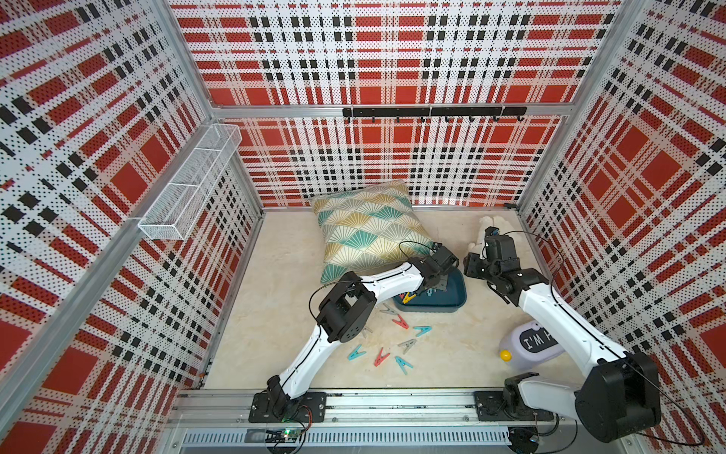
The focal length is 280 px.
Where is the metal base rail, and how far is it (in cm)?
(361, 422), 74.0 cm
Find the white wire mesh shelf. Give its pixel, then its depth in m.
(175, 212), 0.706 m
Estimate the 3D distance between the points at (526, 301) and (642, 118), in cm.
58.9
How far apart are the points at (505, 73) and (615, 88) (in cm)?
30.2
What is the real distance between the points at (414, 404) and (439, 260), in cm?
40.4
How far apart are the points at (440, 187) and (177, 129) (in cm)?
95.6
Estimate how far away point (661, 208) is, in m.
0.657
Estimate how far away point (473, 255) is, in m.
0.763
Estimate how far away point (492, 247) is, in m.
0.660
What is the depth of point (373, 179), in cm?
120.1
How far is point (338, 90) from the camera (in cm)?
88.8
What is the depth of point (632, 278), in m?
0.736
